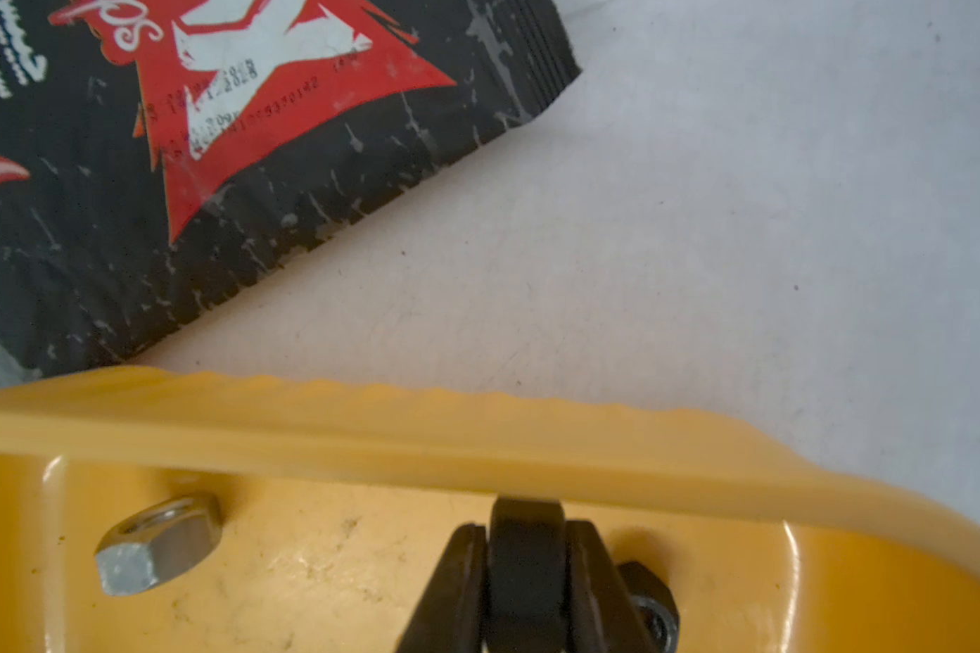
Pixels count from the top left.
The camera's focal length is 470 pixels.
Query: In which direction, rightward or leftward from the camera, would a sideways sweep of the silver-grey nut at pixel (155, 544) bring it into contact with the small black nut at pixel (652, 597)?
Result: rightward
Query: If the silver-grey nut at pixel (155, 544) were mistakenly moved to exactly where the small black nut at pixel (652, 597) is, would it shift to the right or left?
Result: right
